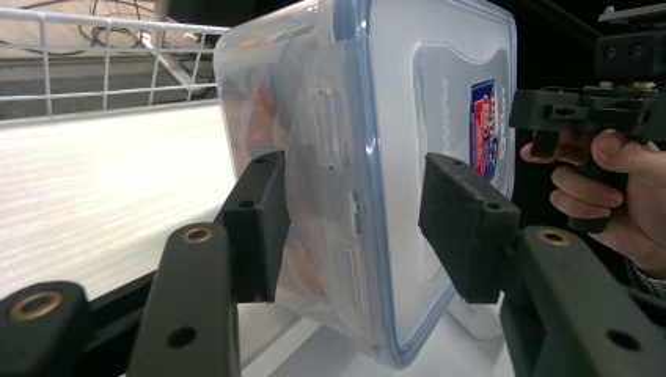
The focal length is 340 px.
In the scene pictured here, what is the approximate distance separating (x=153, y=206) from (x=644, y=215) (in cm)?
45.6

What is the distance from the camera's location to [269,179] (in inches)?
3.55

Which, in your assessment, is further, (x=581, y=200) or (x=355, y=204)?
(x=581, y=200)

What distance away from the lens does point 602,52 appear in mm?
257

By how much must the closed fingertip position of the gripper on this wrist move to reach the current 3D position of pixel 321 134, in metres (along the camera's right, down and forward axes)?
(-0.013, -0.018, -0.008)

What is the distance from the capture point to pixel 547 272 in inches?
2.41

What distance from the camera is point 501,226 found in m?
0.077

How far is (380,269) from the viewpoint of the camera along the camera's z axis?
0.106 meters

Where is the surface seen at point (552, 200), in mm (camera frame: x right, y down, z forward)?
(185, 10, 286)

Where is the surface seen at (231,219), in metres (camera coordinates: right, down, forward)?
(-0.023, 0.007, 0.077)

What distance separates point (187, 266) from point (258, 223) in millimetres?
18

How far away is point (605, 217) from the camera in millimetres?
263

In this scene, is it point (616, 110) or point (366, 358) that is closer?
point (616, 110)

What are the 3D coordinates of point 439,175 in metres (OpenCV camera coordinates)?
(0.030, -0.004, 0.097)

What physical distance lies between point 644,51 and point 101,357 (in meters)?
0.330

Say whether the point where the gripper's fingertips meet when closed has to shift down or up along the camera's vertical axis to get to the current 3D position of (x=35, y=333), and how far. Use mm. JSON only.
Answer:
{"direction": "down", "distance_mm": 20}

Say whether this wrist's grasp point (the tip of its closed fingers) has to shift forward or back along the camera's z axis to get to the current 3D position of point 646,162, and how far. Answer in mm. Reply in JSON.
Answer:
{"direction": "forward", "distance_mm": 114}

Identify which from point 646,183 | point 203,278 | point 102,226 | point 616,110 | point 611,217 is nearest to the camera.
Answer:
point 203,278

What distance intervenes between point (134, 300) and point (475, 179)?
0.085 m

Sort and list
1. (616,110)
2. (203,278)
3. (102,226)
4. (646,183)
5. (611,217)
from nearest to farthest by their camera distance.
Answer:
(203,278) → (616,110) → (646,183) → (611,217) → (102,226)

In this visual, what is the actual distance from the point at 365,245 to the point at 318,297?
49mm

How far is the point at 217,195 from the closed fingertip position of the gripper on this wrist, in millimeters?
365

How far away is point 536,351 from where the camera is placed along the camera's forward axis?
0.211ft

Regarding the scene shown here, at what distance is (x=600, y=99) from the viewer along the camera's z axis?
20.8 centimetres

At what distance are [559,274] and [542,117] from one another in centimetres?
18.4

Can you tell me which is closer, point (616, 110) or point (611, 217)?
point (616, 110)

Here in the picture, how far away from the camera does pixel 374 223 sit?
0.100 metres
